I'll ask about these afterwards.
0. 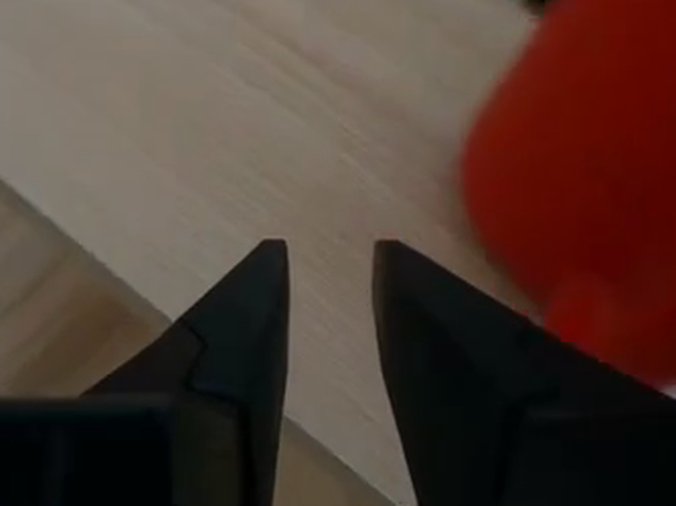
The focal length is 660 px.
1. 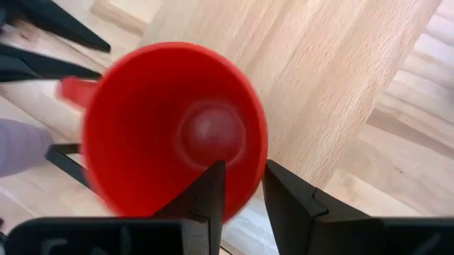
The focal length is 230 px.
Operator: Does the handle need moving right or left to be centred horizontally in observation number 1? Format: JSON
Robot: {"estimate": "right"}
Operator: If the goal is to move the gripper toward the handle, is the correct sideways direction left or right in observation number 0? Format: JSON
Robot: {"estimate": "right"}
